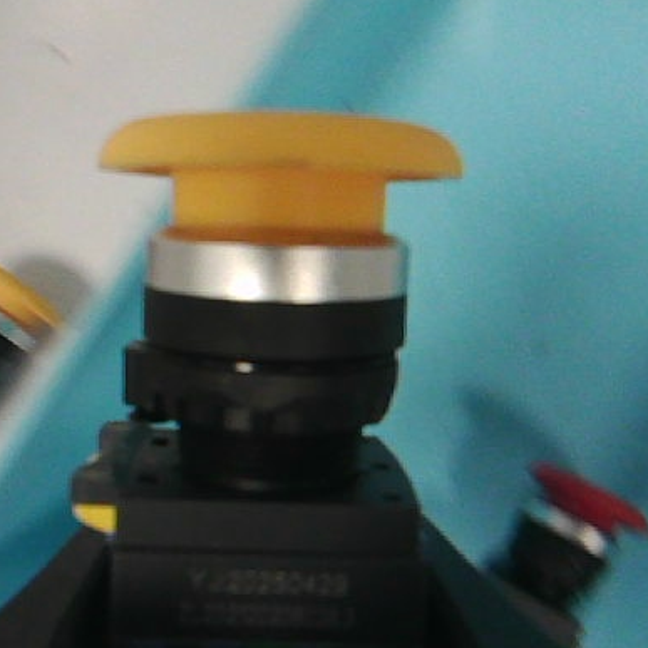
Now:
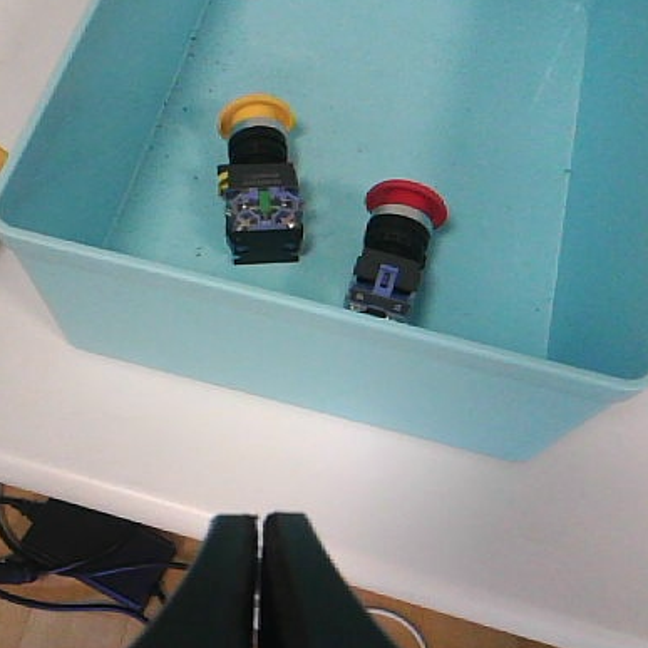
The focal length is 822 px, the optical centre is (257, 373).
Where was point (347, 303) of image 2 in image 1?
hidden
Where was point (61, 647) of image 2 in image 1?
hidden
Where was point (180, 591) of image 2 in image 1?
on the gripper
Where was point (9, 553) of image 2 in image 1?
hidden
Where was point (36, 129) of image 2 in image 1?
[25, 434]
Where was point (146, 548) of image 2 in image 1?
hidden
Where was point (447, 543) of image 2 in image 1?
out of view
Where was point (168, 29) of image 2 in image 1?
hidden
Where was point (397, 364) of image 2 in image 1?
out of view
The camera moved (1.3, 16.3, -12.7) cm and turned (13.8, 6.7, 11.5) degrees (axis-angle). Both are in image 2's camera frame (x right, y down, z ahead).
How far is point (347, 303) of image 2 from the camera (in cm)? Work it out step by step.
Same point in image 1: hidden, so can't triangulate
Estimated depth ≈ 36.7 cm
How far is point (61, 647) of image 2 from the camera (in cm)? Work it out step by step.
Same point in image 1: hidden, so can't triangulate
Estimated depth ≈ 104.1 cm
